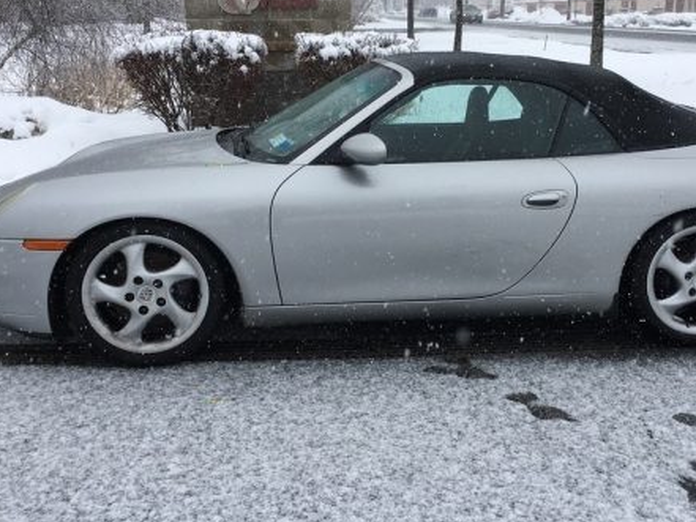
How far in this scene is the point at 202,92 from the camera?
8879 mm

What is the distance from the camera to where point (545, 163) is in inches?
140

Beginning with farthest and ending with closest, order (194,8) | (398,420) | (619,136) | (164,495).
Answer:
(194,8) > (619,136) > (398,420) > (164,495)

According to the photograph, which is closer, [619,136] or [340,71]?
[619,136]

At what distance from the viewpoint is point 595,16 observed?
11124mm

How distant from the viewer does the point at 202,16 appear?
12.4 metres

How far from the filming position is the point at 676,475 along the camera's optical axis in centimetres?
263

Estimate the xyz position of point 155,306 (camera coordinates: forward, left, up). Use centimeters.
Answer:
(348, 80, -19)

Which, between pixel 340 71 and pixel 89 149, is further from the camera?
pixel 340 71

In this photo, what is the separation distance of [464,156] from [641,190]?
79cm

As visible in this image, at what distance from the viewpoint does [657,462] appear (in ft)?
8.89

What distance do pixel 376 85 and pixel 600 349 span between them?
160 cm

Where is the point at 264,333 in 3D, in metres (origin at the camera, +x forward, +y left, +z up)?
(3.98, 0.40, -0.35)

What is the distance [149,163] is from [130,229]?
436mm

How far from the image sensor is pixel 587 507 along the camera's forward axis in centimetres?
246

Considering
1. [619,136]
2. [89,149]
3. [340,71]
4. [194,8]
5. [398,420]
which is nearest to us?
[398,420]

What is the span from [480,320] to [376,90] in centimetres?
129

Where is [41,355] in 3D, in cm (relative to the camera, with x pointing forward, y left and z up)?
(371, 135, -41)

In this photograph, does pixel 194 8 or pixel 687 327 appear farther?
pixel 194 8

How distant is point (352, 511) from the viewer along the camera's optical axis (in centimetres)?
246

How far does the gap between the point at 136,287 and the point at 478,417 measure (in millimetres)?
1503

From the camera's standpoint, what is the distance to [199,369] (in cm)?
353

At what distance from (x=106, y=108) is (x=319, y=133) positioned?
32.4 feet
